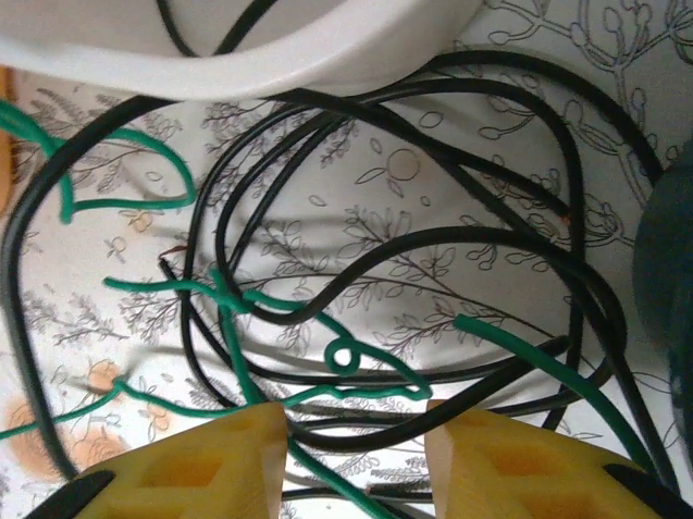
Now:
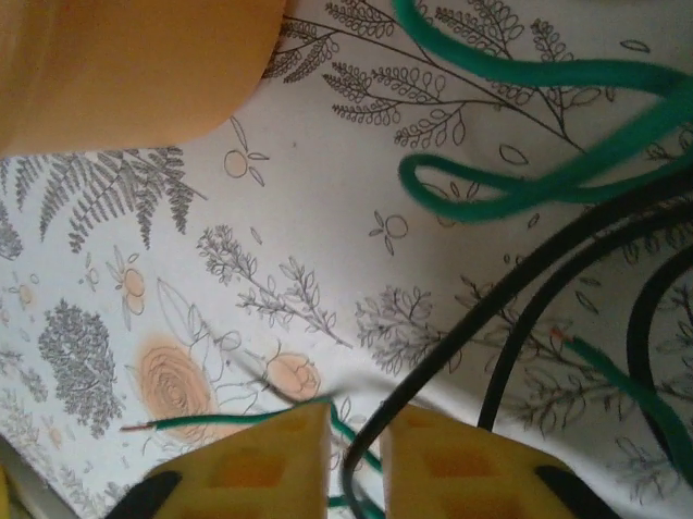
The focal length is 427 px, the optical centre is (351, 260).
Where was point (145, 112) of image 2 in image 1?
out of view
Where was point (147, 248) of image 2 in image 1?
out of view
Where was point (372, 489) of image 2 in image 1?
hidden
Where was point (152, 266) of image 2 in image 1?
out of view
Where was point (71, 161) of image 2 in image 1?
out of view
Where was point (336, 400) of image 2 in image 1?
[135, 382]
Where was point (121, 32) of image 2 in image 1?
out of view
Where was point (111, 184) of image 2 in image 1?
out of view
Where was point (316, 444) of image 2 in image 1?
on the gripper
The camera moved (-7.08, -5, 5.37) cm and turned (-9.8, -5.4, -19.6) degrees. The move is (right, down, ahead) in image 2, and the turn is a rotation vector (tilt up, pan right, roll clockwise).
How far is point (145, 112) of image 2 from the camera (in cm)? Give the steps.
Match in image 1: out of view, so can't triangulate
Estimated depth ≈ 8.5 cm
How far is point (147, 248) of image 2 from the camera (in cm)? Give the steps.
Match in image 1: out of view, so can't triangulate
Estimated depth ≈ 14.8 cm
